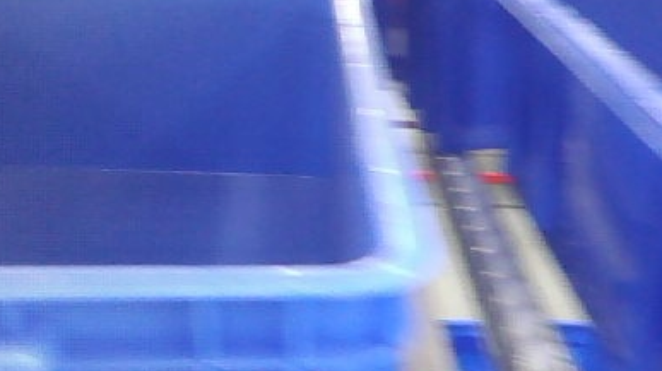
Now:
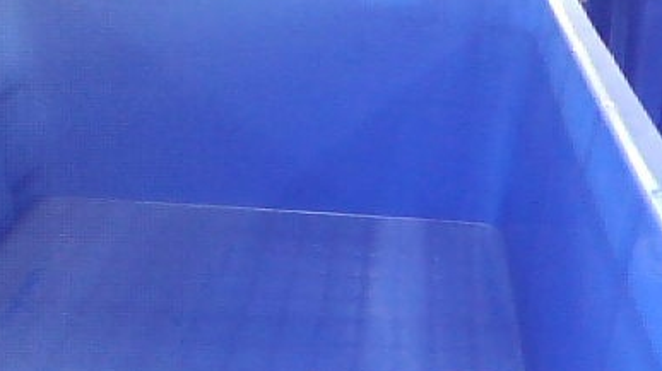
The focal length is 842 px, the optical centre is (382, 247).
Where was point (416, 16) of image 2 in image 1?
[243, 7]
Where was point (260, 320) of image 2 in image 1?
[123, 252]
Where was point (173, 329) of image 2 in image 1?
[50, 260]
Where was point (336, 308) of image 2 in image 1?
[186, 241]
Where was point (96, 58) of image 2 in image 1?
out of view
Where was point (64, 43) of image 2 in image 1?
out of view
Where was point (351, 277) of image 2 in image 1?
[199, 219]
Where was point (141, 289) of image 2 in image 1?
[21, 234]
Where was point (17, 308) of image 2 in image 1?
out of view
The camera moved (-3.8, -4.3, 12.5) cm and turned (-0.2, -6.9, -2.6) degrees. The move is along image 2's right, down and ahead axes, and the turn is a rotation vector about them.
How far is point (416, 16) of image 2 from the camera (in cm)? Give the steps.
Match in image 1: (243, 7)
Lens distortion: small
Without the rotation = (243, 7) rotated by (0.2, 6.9, 2.6) degrees = (356, 3)
Parallax in x = 356 - 416 = -60 px
Pixels from centre = 356 - 382 = -26 px
Depth = (focal length * move right - pixels from centre * move ahead) / parallax = (842 * (-3.8) - (-26) * 12.5) / (-60) = (-3199.6 - (-325)) / (-60) = -2874.6 / (-60) = 47.9 cm
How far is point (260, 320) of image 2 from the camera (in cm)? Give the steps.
Match in image 1: (123, 252)
Lens distortion: small
Without the rotation = (123, 252) rotated by (0.2, 6.9, 2.6) degrees = (231, 240)
Parallax in y = 240 - 320 = -80 px
Pixels from centre = 240 - 247 = -7 px
Depth = (focal length * move down - pixels from centre * move ahead) / parallax = (842 * (-4.3) - (-7) * 12.5) / (-80) = (-3620.6 - (-87.5)) / (-80) = -3533.1 / (-80) = 44.2 cm
